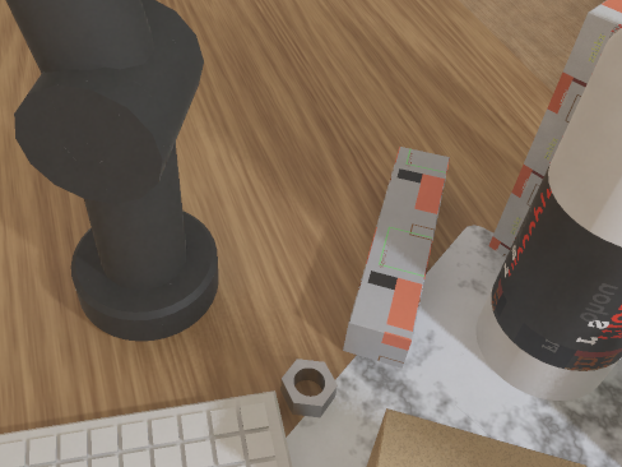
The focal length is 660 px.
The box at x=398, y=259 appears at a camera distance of 49.0 centimetres.
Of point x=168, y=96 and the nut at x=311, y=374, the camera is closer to point x=168, y=96.
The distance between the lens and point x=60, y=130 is 33.1 centimetres.
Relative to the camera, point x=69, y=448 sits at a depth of 39.8 centimetres.
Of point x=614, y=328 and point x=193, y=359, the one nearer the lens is point x=614, y=328.
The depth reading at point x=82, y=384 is 44.4 centimetres.
